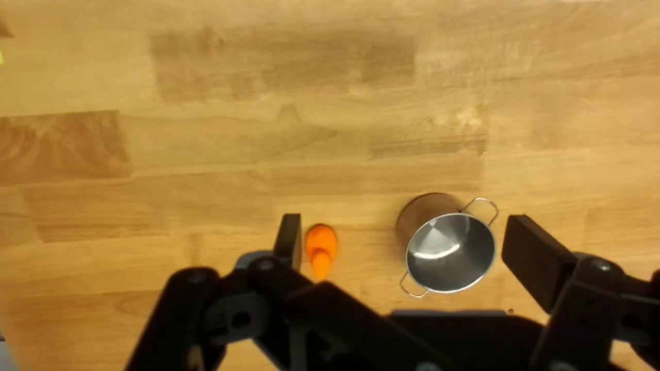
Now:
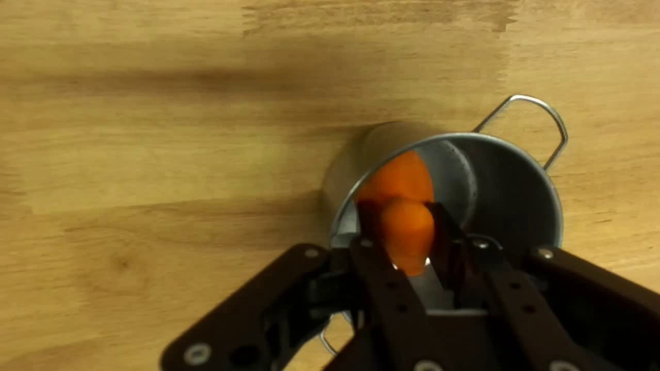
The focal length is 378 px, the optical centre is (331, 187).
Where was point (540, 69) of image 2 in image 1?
[501, 169]
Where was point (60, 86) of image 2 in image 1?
[296, 181]
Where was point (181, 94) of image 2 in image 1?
[341, 183]
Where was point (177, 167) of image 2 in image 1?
[336, 211]
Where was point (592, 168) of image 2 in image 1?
[533, 213]
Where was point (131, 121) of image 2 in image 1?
[320, 193]
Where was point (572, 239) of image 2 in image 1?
hidden
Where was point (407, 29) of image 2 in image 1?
[436, 155]
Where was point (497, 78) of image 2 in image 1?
[480, 173]
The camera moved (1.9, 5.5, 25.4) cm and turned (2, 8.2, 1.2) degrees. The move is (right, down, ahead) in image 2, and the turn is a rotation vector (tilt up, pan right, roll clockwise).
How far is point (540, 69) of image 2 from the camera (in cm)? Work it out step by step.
In image 1: (501, 169)
Lens distortion: small
With the camera's turn undone = (501, 169) rotated by (-2, -8.2, -1.2) degrees = (439, 180)
Shift in y = 180 - 69 = 111 px
Pixels from centre = 180 - 187 = -7 px
Depth = (focal length * move down - pixels from centre * move ahead) / shift = (378 * 5.5 - (-7) * 25.4) / 111 = (2079 - (-177.8)) / 111 = 2256.8 / 111 = 20.3 cm
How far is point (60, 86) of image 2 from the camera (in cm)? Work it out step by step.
In image 1: (296, 181)
Lens distortion: small
With the camera's turn undone = (296, 181) rotated by (-2, -8.2, -1.2) degrees = (240, 196)
Shift in x = 240 - 60 = 180 px
Pixels from centre = 240 - 331 = -91 px
Depth = (focal length * move right - pixels from centre * move ahead) / shift = (378 * 1.9 - (-91) * 25.4) / 180 = (718.2 - (-2311.4)) / 180 = 3029.6 / 180 = 16.8 cm
